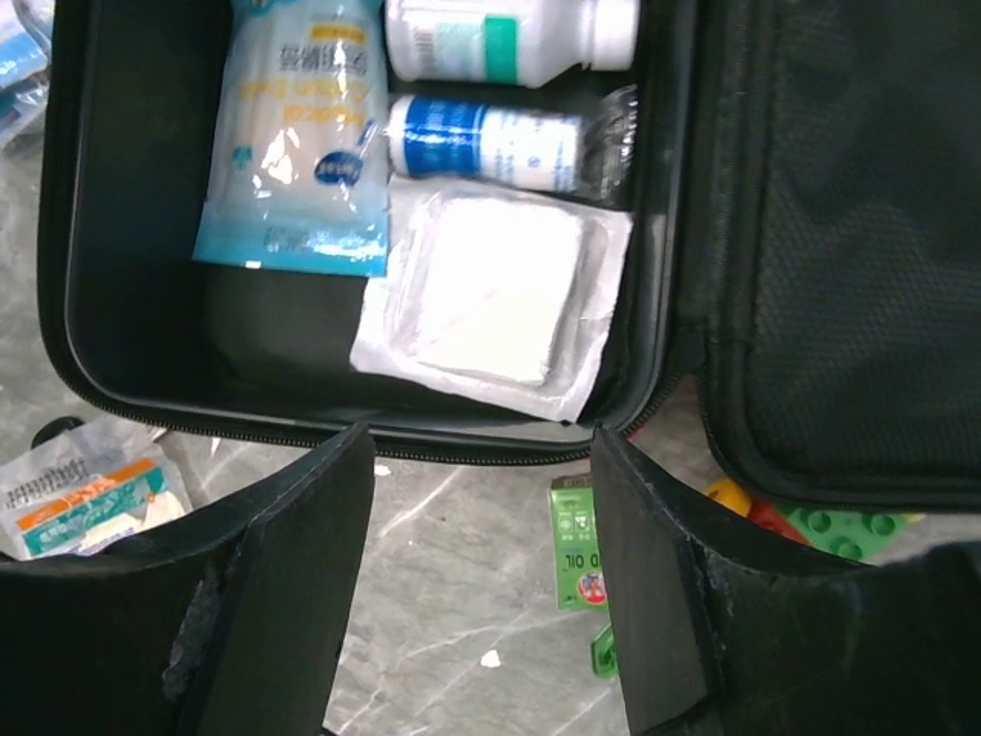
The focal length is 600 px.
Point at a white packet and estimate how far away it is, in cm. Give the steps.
Location: (492, 307)
Edges: (389, 270), (610, 322)
Size in the image = √((610 - 389)² + (322 - 270)²) = 227 px
Physical size ≈ 10.4 cm
Distance = focal length × physical size / size in the image = 600 × 10.4 / 227 = 27.5 cm
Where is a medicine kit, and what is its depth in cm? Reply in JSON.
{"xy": [802, 264], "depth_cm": 18.2}
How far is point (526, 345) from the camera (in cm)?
26.2
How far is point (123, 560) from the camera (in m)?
0.064
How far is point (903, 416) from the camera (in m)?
0.193
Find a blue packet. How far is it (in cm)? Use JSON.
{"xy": [298, 190], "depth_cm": 27.6}
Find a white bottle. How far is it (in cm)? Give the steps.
Location: (501, 42)
Edges: (388, 43), (635, 43)
Size in the image = 635 - 388 = 247 px
Physical size ≈ 10.2 cm
Distance = focal length × physical size / size in the image = 600 × 10.2 / 247 = 24.8 cm
